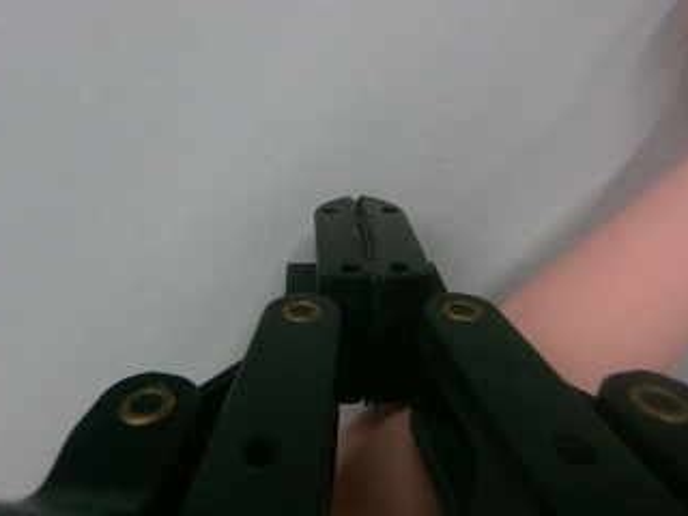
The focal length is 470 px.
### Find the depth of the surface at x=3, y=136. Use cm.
I'd estimate 14.9 centimetres.

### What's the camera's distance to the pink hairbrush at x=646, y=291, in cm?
I'd say 8.1 centimetres.

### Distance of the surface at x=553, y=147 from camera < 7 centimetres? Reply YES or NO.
NO

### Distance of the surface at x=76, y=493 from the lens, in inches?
Roughly 1.9 inches.

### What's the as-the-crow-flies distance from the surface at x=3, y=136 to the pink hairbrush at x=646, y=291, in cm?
Roughly 18.4 centimetres in a straight line.

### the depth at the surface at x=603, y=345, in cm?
Approximately 8.1 centimetres.

